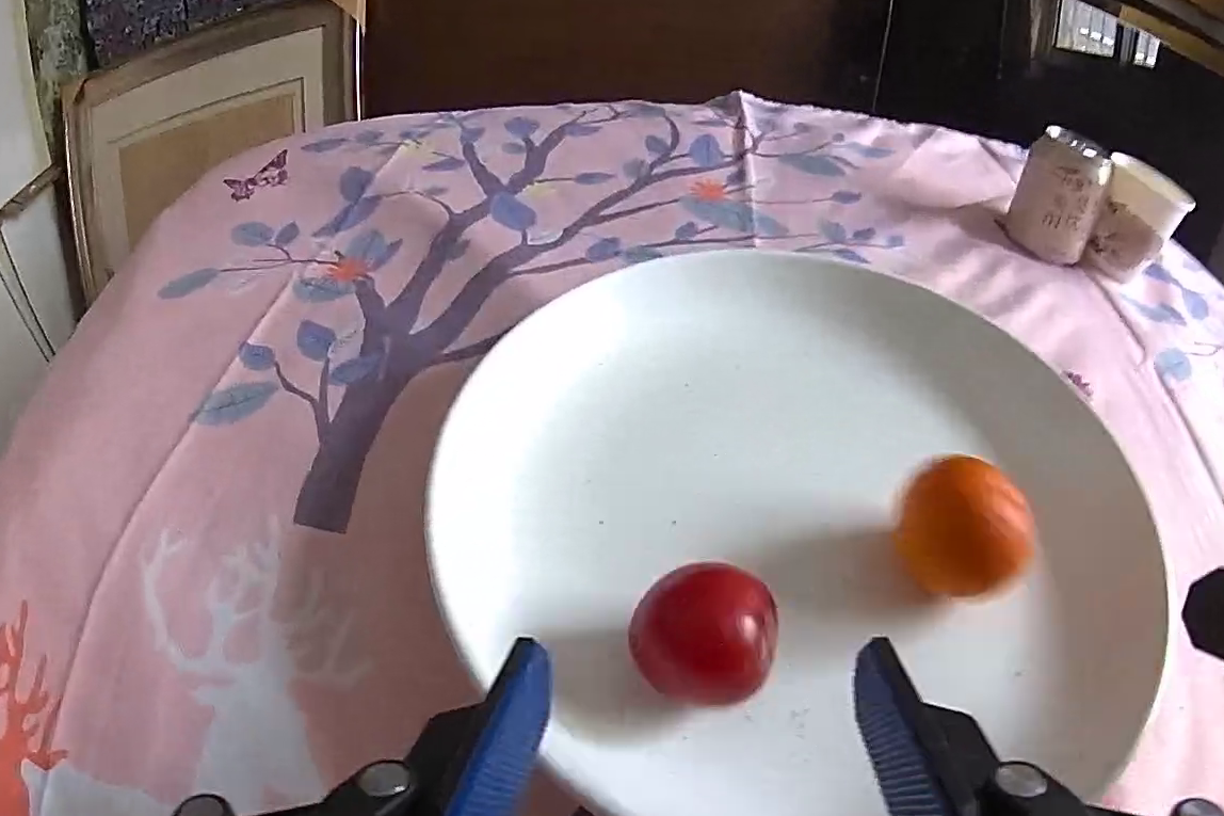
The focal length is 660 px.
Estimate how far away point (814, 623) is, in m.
0.201
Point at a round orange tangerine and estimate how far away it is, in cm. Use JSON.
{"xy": [967, 526], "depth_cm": 18.5}
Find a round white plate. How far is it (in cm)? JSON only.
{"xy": [796, 387], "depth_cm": 26.8}
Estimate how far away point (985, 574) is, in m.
0.186
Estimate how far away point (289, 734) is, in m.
0.160
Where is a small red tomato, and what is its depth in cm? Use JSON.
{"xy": [706, 633], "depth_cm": 15.3}
